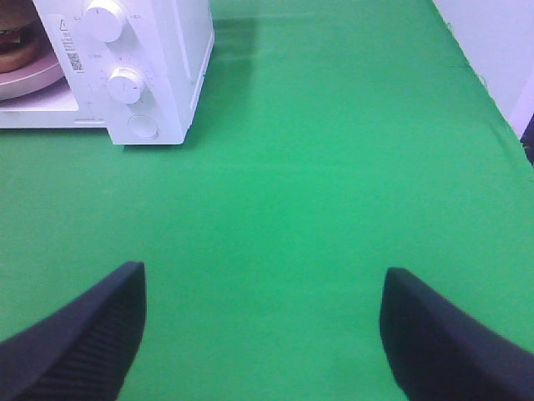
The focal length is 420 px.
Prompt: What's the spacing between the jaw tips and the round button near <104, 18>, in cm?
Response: 37.8 centimeters.

